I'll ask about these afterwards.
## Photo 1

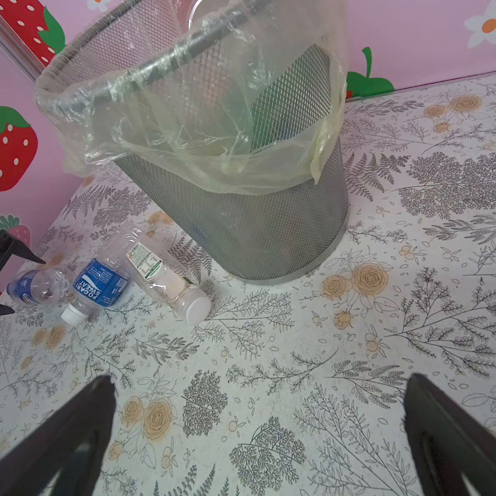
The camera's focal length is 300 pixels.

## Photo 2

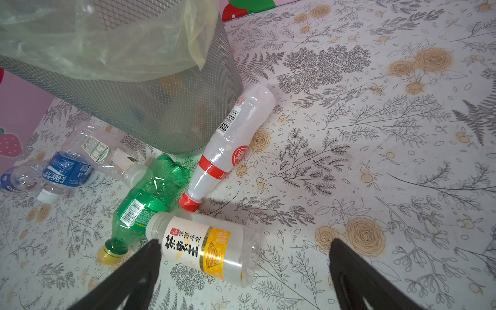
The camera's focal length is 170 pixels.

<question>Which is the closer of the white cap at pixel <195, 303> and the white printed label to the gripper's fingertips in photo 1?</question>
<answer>The white cap.</answer>
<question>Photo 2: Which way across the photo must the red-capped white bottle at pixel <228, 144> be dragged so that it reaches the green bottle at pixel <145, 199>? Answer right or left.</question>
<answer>Left.</answer>
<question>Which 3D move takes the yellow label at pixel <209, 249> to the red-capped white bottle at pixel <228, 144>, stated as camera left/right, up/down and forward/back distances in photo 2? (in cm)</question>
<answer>1cm right, 11cm up, 6cm forward.</answer>
